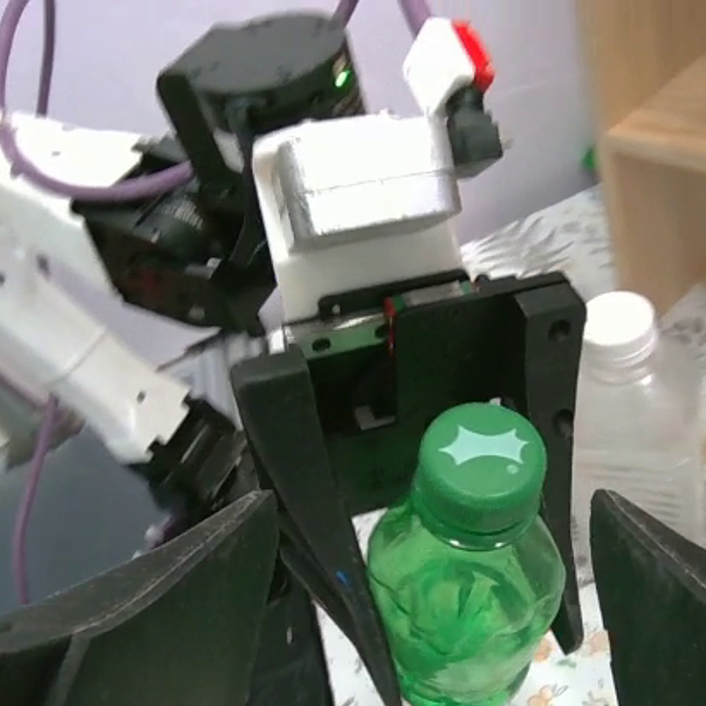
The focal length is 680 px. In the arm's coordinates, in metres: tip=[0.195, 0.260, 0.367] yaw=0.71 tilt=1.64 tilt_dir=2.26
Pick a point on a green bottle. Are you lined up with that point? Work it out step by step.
Green bottle: pixel (466, 567)
Spot straight below the gripper: (472, 582)
Offset right in the image ≈ -0.001 m
Offset up in the image ≈ 0.003 m
Image right, in the arm's axes = (cos(yaw), sin(yaw)) = (cos(0.71), sin(0.71)) = (0.758, 0.652)
Image up, in the arm's axes = (-sin(yaw), cos(yaw)) = (-0.652, 0.758)
Move = offset right · image right + offset up · image up = -0.001 · (0.758, 0.652) + 0.003 · (-0.652, 0.758) = (-0.003, 0.002) m
Goal = tip + move = (0.195, 0.260) + (-0.003, 0.002) = (0.192, 0.262) m
Distance to move = √((-0.003)² + 0.002²) = 0.004 m
Lined up (within 0.02 m)? 0.004 < 0.02, so yes
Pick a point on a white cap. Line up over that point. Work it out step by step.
White cap: pixel (619, 334)
Spot straight below the gripper: (472, 582)
Offset right in the image ≈ 0.060 m
Offset up in the image ≈ 0.173 m
Image right, in the arm's axes = (cos(yaw), sin(yaw)) = (cos(0.71), sin(0.71)) = (0.758, 0.652)
Image up, in the arm's axes = (-sin(yaw), cos(yaw)) = (-0.652, 0.758)
Move = offset right · image right + offset up · image up = 0.060 · (0.758, 0.652) + 0.173 · (-0.652, 0.758) = (-0.067, 0.170) m
Goal = tip + move = (0.195, 0.260) + (-0.067, 0.170) = (0.128, 0.430) m
Distance to move = √((-0.067)² + 0.170²) = 0.183 m
Lined up to begin with (within 0.02 m)? 0.183 ≥ 0.02, so no
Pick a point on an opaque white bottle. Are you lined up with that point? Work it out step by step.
Opaque white bottle: pixel (638, 395)
Spot straight below the gripper: (472, 582)
Offset right in the image ≈ 0.064 m
Offset up in the image ≈ 0.162 m
Image right, in the arm's axes = (cos(yaw), sin(yaw)) = (cos(0.71), sin(0.71)) = (0.758, 0.652)
Image up, in the arm's axes = (-sin(yaw), cos(yaw)) = (-0.652, 0.758)
Move = offset right · image right + offset up · image up = 0.064 · (0.758, 0.652) + 0.162 · (-0.652, 0.758) = (-0.057, 0.165) m
Goal = tip + move = (0.195, 0.260) + (-0.057, 0.165) = (0.138, 0.425) m
Distance to move = √((-0.057)² + 0.165²) = 0.175 m
Lined up (within 0.02 m)? 0.175 ≥ 0.02, so no
